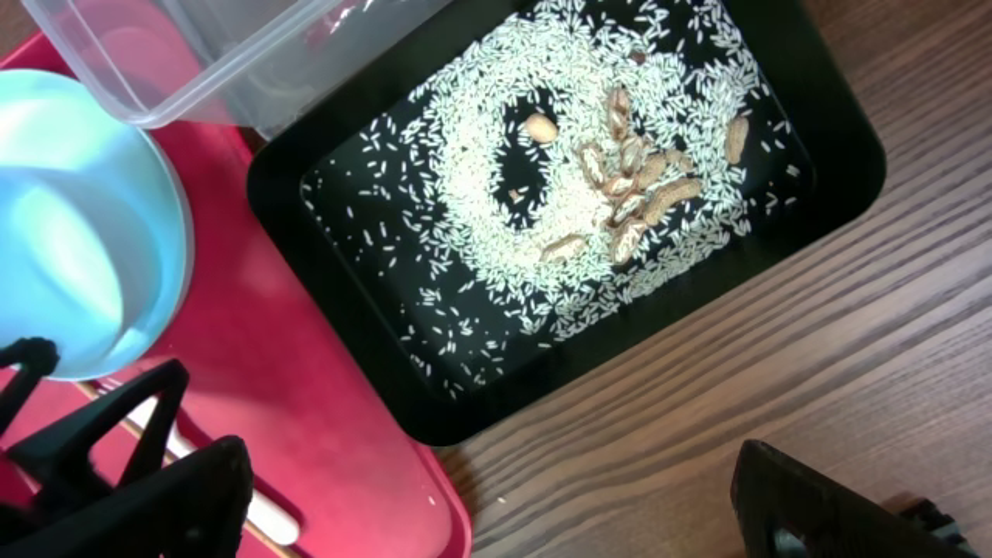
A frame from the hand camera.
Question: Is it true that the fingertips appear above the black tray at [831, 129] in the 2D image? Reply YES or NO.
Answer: NO

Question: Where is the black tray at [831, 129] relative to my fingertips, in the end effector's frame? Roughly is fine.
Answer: right by 0.16 meters, up by 0.04 meters, forward by 0.18 meters

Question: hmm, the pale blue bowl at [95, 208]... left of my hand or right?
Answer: left

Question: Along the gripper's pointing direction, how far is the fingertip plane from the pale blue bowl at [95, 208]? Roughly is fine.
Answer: about 0.19 meters

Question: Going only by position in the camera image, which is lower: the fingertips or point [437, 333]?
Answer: the fingertips

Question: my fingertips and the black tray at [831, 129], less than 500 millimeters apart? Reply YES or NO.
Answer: YES

